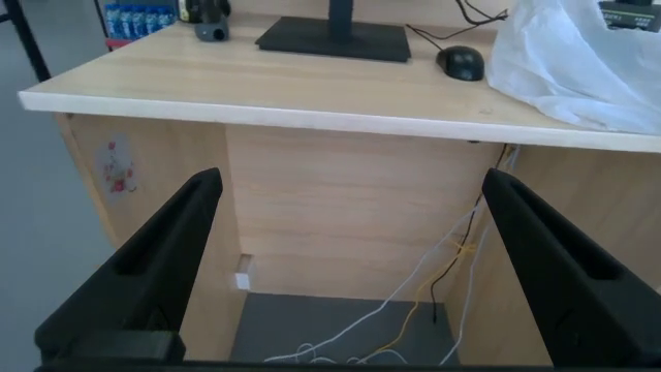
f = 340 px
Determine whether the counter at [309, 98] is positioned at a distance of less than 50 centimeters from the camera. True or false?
True.
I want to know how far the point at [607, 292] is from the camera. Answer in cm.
Approximately 7.5 centimeters.
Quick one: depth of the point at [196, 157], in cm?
69.0 centimeters, roughly.
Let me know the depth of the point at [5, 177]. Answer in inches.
That's 66.0 inches.
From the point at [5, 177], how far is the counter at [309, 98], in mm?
~2090 millimeters
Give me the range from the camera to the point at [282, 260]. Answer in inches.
44.5 inches.
